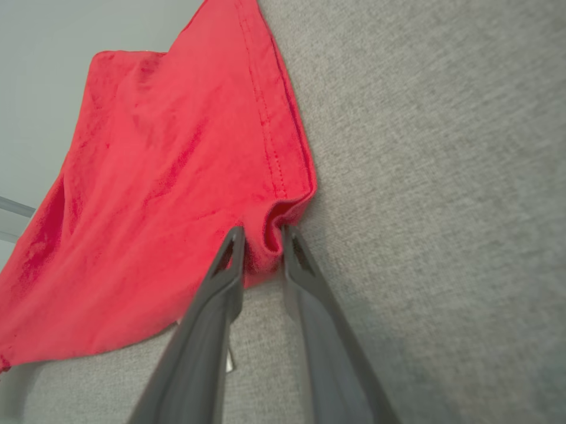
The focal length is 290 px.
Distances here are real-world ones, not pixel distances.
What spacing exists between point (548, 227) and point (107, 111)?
0.312m

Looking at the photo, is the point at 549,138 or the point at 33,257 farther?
the point at 33,257

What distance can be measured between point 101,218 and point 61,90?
653mm

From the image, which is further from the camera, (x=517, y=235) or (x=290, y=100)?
(x=290, y=100)

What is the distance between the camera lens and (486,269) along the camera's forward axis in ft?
0.247

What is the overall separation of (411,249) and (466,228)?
1.4cm

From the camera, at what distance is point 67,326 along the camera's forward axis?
162 mm

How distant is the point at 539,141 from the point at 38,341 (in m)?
0.272

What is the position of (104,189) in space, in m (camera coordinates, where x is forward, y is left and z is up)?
(0.204, 0.134, 0.017)

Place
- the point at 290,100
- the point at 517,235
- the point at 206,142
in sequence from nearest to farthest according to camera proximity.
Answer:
the point at 517,235 < the point at 290,100 < the point at 206,142

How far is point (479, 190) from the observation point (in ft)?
0.266

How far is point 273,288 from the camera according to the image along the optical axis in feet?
0.349

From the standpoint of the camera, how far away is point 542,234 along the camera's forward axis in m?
0.072

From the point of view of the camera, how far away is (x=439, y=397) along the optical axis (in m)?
0.073

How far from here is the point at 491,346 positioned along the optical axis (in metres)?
0.071

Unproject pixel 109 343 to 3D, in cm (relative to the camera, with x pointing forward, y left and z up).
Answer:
(14.5, 9.3, -7.1)

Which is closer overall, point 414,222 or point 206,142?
point 414,222

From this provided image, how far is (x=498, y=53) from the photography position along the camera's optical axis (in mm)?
89

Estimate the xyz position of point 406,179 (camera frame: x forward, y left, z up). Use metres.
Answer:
(0.092, -0.037, 0.010)

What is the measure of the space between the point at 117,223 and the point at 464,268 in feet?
0.597

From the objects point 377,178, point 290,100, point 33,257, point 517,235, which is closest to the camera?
point 517,235

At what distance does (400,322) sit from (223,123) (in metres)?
0.116

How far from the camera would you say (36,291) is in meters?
0.195
